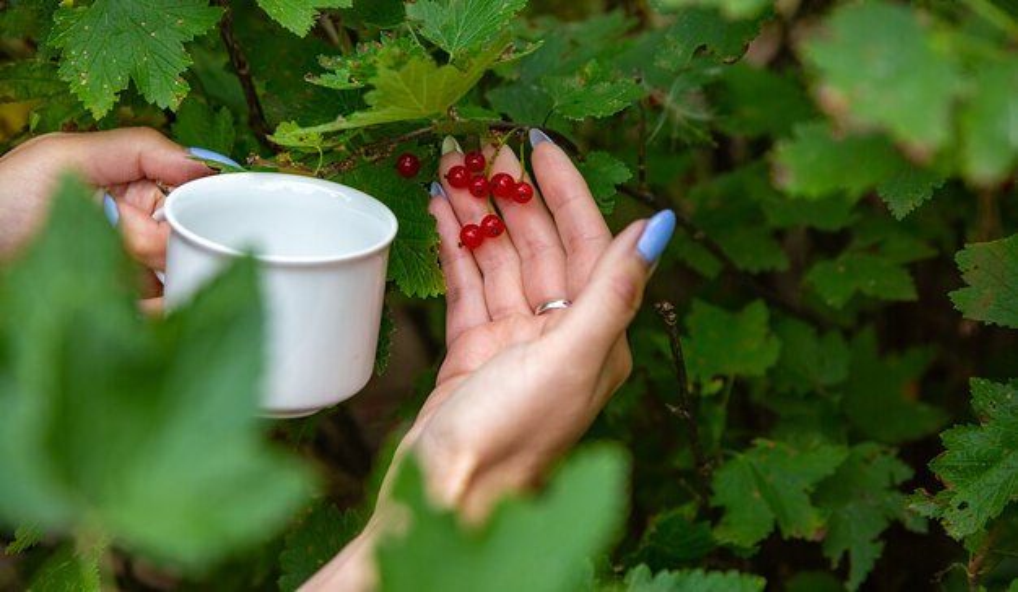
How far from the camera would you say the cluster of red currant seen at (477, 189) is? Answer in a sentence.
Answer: The camera's distance to the cluster of red currant seen at (477, 189) comes out to 656 millimetres.
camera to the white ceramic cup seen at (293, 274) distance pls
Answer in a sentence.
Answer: The distance from the camera to the white ceramic cup seen at (293, 274) is 564 millimetres.
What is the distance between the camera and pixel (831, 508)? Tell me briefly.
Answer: The depth of pixel (831, 508) is 781 millimetres.
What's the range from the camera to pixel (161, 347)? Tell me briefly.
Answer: Measured from the camera, pixel (161, 347) is 404 millimetres away.
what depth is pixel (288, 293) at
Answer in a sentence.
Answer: As far as I can tell, pixel (288, 293) is 567 millimetres from the camera.
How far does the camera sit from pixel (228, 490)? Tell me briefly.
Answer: Measured from the camera, pixel (228, 490) is 398 millimetres away.
